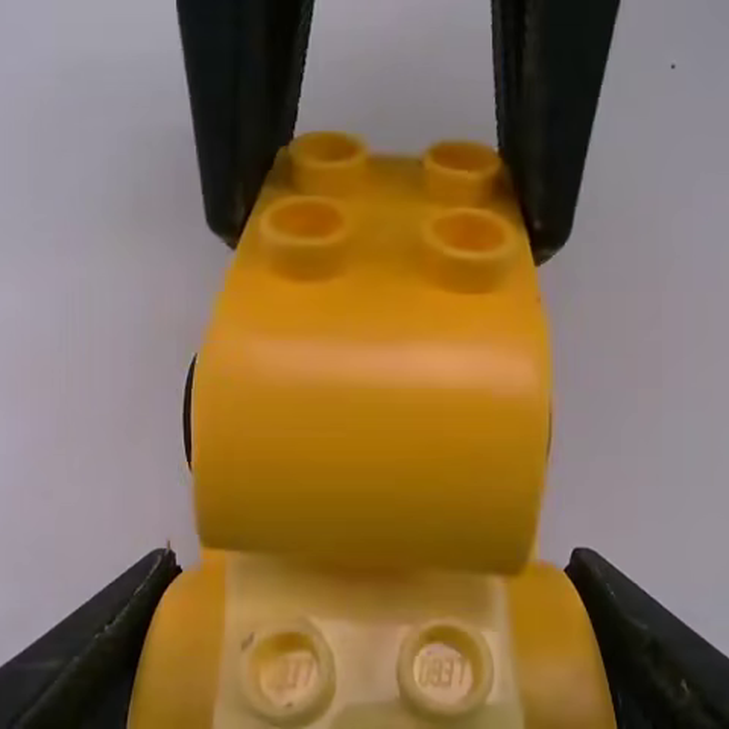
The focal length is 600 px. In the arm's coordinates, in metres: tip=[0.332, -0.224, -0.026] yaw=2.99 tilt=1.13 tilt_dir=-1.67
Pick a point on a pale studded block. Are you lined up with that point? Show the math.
Pale studded block: at (369, 669)
Where the gripper would land if lowered straight down: (362, 585)
Gap right in the picture ≈ 0.004 m
Gap up in the picture ≈ -0.018 m
Picture right, in the arm's axes = (cos(yaw), sin(yaw)) = (cos(2.99), sin(2.99)) = (-0.989, 0.151)
Picture up, in the arm's axes = (-sin(yaw), cos(yaw)) = (-0.151, -0.989)
Move = gap right × picture right + gap up × picture up = 0.004 × (-0.989, 0.151) + (-0.018) × (-0.151, -0.989) = (-0.001, 0.018) m
Goal = tip + move = (0.332, -0.224) + (-0.001, 0.018) = (0.331, -0.206) m
Length of the move = √((-0.001)² + 0.018²) = 0.018 m
Lined up (within 0.02 m)? 0.018 < 0.02, so yes
